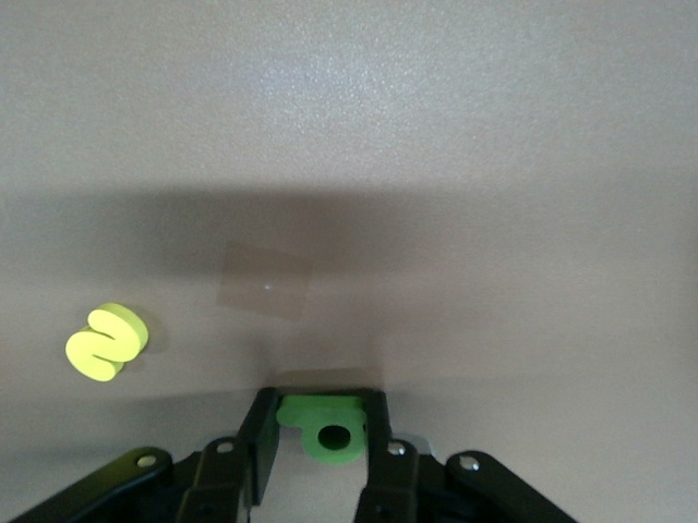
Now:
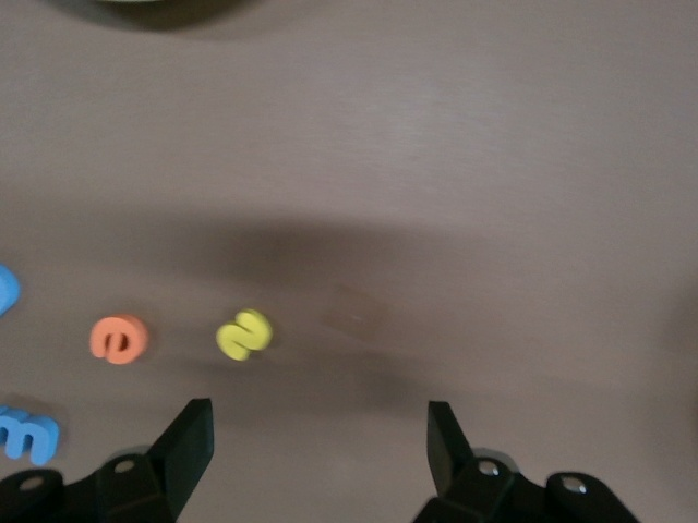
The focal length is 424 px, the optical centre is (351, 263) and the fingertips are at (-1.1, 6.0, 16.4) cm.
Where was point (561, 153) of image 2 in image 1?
out of view
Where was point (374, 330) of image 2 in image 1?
[299, 300]
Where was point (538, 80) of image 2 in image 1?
out of view
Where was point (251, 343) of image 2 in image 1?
[118, 352]
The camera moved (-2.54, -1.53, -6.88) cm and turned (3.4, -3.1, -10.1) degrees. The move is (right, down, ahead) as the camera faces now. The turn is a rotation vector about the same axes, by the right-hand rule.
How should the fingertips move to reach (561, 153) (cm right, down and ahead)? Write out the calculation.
In image 1: out of view, so can't triangulate
Depth by eye ≈ 20.0 cm
Right of the camera = (x - centre x) × depth / focal length = (561 - 351) × 20.0 / 424 = 9.9 cm
Down from the camera = (y - centre y) × depth / focal length = (153 - 263) × 20.0 / 424 = -5.2 cm
Offset = (right, down, depth) - fingertips = (9.9, -5.2, 20.0) - (-1.1, 6.0, 16.4) = (11.0, -11.2, 3.6) cm
Between the fingers? no
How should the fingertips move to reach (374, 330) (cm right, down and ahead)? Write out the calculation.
In image 1: (299, 300)
Lens distortion: small
Without the rotation = (299, 300) rotated by (-3.4, 3.1, 10.1) degrees = (314, 317)
Parallax in x = 314 - 374 = -60 px
Pixels from centre = 314 - 351 = -37 px
Depth = (focal length × move right - pixels from centre × move ahead) / parallax = (424 × (-2.54) - (-37) × (-6.88)) / (-60) = (-1076.96 - 254.56) / (-60) = -1331.52 / (-60) = 22.2 cm
Right of the camera = (x - centre x) × depth / focal length = (374 - 351) × 22.2 / 424 = 1.2 cm
Down from the camera = (y - centre y) × depth / focal length = (330 - 263) × 22.2 / 424 = 3.5 cm
Offset = (right, down, depth) - fingertips = (1.2, 3.5, 22.2) - (-1.1, 6.0, 16.4) = (2.3, -2.5, 5.8) cm
Between the fingers? no
